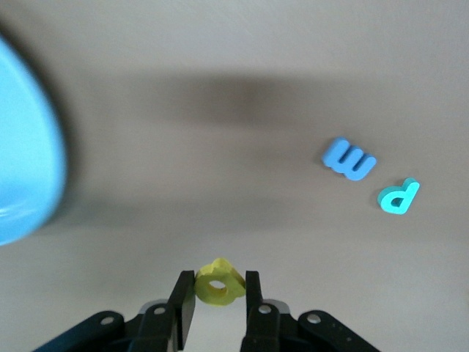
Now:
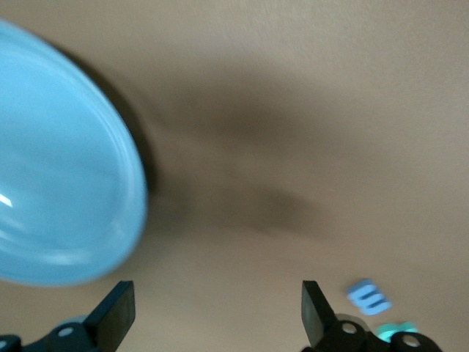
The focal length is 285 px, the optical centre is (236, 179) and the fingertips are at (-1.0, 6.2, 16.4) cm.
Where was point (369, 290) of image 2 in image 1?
[344, 148]
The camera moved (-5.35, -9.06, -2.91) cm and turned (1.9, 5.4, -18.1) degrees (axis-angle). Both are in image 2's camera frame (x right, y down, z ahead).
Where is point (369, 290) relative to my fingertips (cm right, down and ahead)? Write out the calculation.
Same point in image 1: (344, 148)
Lens distortion: small
With the camera's turn undone = (344, 148) rotated by (-1.9, -5.4, 18.1) degrees = (317, 188)
Parallax in y = 188 − 290 = -102 px
Pixels from centre = 188 − 179 = 9 px
Depth = (focal length × move down − pixels from centre × move ahead) ÷ parallax = (285 × (-9.06) − 9 × (-2.91)) ÷ (-102) = (-2582.1 − (-26.19)) ÷ (-102) = -2555.91 ÷ (-102) = 25.1 cm
Right of the camera ≈ 11.8 cm
Down from the camera ≈ 9.9 cm
From the fingertips = (right, down, depth) − fingertips = (11.8, 9.9, 25.1) − (-1.0, 6.2, 16.4) = (12.8, 3.7, 8.7) cm
Between the fingers? no
